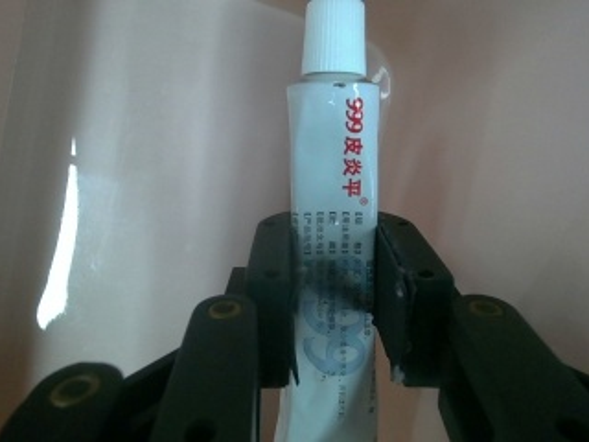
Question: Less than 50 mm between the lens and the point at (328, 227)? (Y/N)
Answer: N

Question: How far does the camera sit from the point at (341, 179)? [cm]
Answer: approx. 8.7 cm

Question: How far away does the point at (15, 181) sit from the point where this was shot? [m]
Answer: approx. 0.145 m

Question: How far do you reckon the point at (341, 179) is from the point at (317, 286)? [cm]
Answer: approx. 2.5 cm

